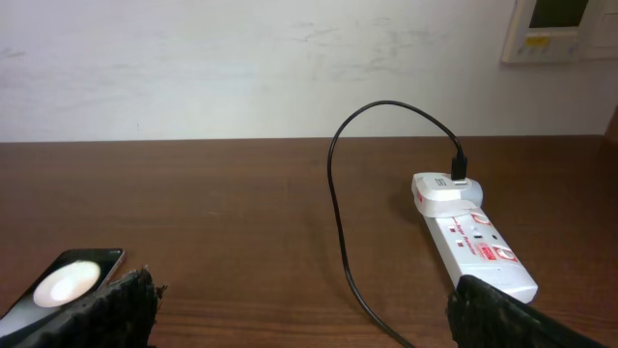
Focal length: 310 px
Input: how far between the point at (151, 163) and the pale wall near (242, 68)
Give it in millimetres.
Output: approx. 236 mm
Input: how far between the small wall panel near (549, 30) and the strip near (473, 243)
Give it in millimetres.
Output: approx. 438 mm
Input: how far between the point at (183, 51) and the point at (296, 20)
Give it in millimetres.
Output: approx. 208 mm
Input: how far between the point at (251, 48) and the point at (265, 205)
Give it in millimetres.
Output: approx. 292 mm
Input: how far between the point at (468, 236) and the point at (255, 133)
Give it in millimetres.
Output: approx. 433 mm
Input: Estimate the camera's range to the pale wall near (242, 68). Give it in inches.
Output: approx. 22.4 in
